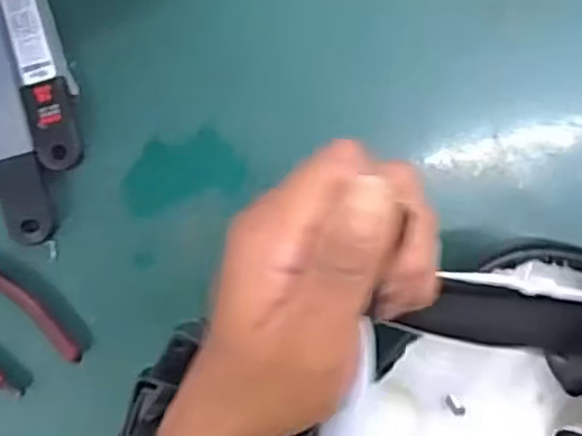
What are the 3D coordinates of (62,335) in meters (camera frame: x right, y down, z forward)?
(-0.129, 0.065, 0.405)

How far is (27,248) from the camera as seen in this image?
15.57 inches

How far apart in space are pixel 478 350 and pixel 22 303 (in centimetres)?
24.4

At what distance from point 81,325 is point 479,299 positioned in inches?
8.76

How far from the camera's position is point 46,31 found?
0.381 metres

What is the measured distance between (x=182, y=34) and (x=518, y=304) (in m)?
0.223

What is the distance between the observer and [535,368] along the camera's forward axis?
14.33 inches

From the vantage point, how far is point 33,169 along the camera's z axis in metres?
0.388

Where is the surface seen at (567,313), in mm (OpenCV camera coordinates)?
(118, 39, 329)

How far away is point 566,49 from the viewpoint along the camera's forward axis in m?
0.405

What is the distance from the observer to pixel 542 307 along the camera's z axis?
12.54 inches

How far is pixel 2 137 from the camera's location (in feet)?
1.261

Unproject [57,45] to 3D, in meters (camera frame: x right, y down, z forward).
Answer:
(-0.131, -0.097, 0.385)

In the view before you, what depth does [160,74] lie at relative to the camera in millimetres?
393

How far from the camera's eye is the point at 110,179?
395 mm
